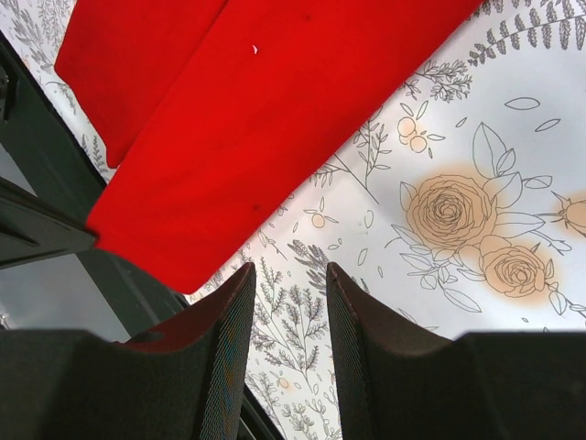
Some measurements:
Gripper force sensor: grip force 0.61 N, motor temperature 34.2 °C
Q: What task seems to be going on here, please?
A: Handling or folding red fabric
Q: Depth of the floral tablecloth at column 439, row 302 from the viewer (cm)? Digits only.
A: 19.8
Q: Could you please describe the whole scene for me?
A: A piece of bright red fabric lies across a white surface printed with line-drawn leaves and flowers, some tinted pale orange. Two dark gripper fingers reach in from the bottom, and another dark, pointed object touches the red fabric at the left. A dark green edge and a grey area are visible beyond the patterned surface on the left.
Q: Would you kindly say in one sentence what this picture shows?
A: The picture shows dark gripper fingers above a red cloth lying on a white surface with a floral print.
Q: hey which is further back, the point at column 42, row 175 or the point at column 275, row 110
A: point at column 42, row 175
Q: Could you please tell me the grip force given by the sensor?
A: The grip force is 0.61 N.
